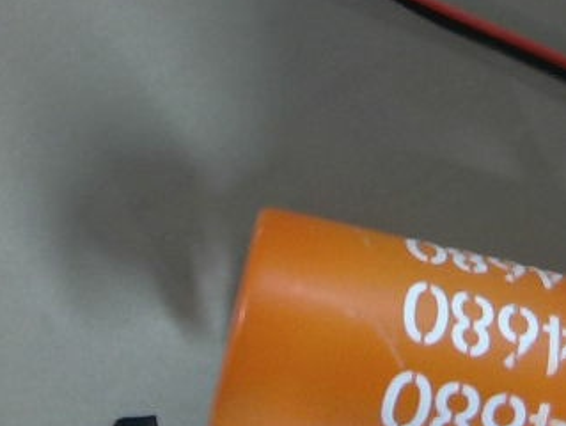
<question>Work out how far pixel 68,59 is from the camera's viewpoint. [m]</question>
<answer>0.186 m</answer>
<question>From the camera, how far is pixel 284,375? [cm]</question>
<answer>15.3 cm</answer>
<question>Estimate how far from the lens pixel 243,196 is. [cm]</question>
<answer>19.2 cm</answer>
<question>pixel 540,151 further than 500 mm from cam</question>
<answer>no</answer>
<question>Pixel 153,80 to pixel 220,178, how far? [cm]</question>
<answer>2.7 cm</answer>
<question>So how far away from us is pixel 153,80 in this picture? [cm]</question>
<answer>18.6 cm</answer>
